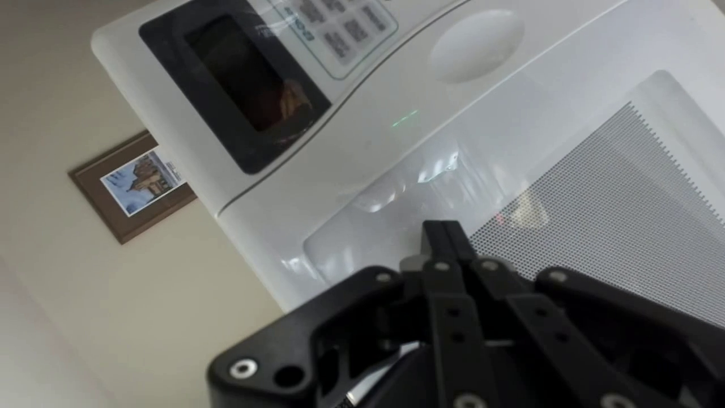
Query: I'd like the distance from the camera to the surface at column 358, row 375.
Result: 4.4 in
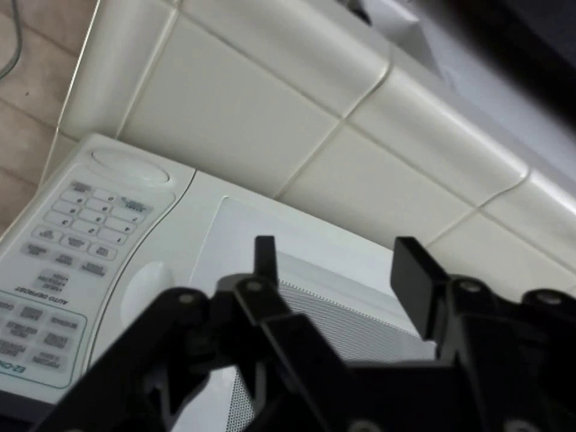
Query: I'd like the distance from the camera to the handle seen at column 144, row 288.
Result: 11.4 in
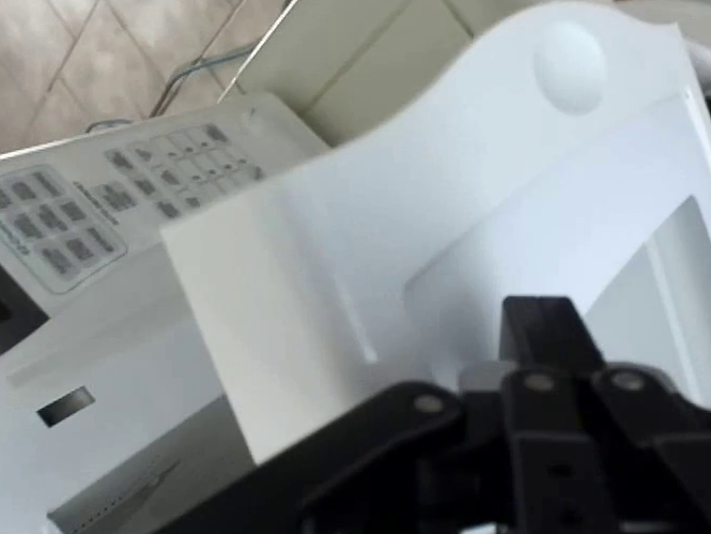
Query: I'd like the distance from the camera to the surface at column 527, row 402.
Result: 4.8 in
